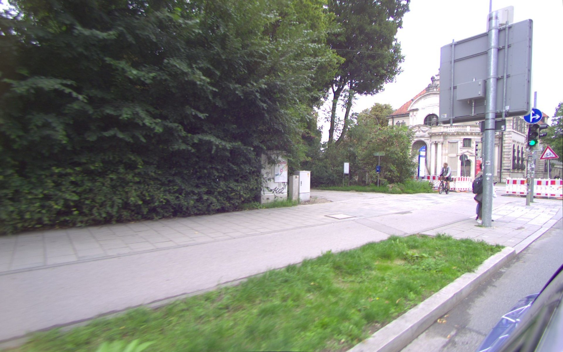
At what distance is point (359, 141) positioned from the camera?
20.4 metres

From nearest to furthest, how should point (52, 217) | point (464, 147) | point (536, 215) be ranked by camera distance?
point (52, 217)
point (536, 215)
point (464, 147)

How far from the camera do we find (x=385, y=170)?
60.5ft

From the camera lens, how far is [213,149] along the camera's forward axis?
775 cm

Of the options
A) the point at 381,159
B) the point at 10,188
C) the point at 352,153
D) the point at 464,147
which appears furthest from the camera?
the point at 464,147

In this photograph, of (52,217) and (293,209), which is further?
(293,209)

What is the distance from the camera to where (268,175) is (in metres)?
10.3

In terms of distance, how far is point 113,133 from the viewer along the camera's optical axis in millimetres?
5926

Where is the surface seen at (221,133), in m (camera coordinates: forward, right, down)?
(8.00, -1.54, -1.05)

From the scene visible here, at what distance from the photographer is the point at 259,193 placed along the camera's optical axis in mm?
10006

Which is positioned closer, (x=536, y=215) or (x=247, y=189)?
(x=247, y=189)

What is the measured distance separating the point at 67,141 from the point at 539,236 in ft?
33.9

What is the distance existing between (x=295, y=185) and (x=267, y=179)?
1433 millimetres

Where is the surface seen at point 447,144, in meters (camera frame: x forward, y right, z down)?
(43.72, 25.49, -4.03)

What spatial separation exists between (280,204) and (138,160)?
5.08 metres

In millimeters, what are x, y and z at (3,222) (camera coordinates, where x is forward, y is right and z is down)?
(5209, -4899, 861)

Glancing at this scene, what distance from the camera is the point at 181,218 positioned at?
7.13 metres

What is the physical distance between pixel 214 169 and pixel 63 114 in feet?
11.9

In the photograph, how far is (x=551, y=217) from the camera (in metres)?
9.30

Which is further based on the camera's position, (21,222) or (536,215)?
(536,215)

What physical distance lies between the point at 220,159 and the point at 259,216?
200 cm

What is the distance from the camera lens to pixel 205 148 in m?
7.78

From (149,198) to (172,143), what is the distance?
1.40m
